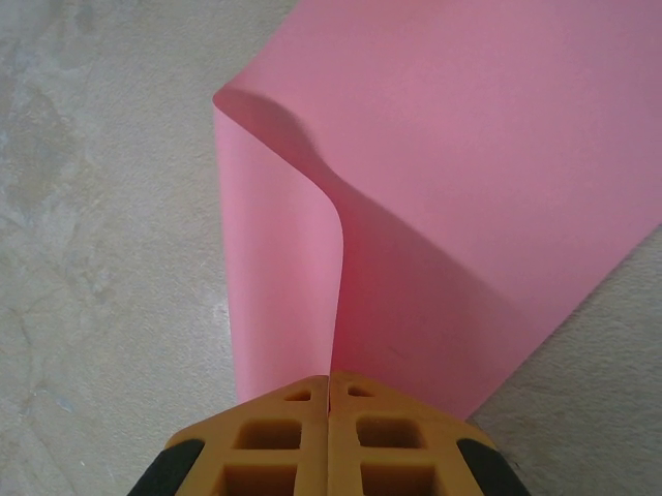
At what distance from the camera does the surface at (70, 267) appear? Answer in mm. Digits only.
142
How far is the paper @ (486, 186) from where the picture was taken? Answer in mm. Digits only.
86
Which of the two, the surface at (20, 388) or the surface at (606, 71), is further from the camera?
surface at (20, 388)
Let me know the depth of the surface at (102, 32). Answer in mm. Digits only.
142
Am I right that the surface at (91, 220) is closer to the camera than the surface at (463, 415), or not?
No.
